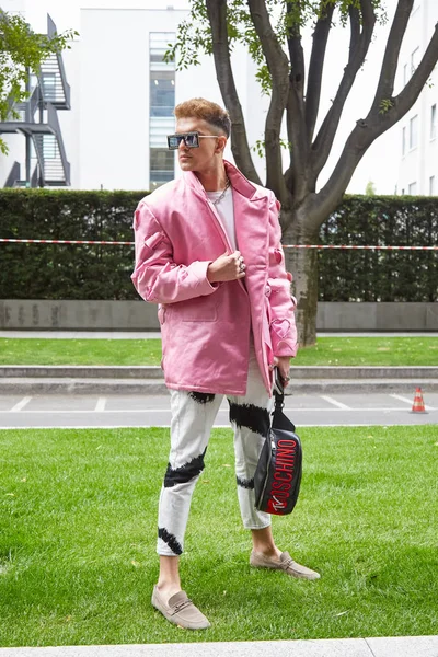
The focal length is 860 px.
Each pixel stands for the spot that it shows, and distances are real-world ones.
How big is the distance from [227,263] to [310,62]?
12.4m

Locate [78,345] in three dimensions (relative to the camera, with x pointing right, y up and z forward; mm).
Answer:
(-2422, -292, 14734)

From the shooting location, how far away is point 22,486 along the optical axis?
210 inches

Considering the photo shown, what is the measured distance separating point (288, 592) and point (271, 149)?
10.3m

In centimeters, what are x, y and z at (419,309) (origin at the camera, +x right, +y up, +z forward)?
(468, 45, 1992)

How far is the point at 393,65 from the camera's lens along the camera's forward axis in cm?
1356

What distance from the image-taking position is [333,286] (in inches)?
781

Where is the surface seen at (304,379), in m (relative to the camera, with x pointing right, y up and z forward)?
(1.19, -0.70, 11.81)

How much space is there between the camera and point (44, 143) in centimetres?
3316

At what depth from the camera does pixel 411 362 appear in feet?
42.1

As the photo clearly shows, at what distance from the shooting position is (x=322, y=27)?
14477mm

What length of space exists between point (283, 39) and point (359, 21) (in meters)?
1.39

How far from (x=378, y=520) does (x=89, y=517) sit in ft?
5.14

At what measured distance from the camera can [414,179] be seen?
3666 centimetres

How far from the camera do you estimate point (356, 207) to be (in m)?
20.0

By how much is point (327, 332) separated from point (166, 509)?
1620 centimetres

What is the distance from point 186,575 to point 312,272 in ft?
35.1

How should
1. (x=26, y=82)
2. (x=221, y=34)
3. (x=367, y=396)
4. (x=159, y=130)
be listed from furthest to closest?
(x=159, y=130) → (x=26, y=82) → (x=221, y=34) → (x=367, y=396)

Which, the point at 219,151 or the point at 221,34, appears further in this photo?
the point at 221,34

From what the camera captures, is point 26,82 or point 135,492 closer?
point 135,492

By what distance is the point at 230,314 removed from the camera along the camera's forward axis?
336 centimetres

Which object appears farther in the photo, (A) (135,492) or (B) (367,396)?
(B) (367,396)

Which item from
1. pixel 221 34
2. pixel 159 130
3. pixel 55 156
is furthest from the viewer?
pixel 159 130
